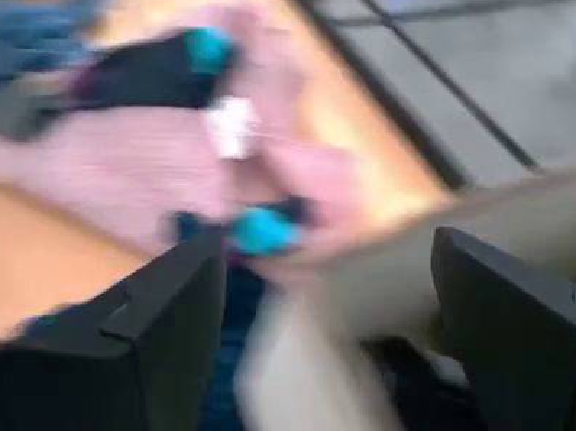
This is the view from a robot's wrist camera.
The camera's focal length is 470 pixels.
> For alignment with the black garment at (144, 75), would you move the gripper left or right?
Left, as far as I can tell.
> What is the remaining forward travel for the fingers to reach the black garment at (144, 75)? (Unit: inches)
About 13.2 in, forward only.
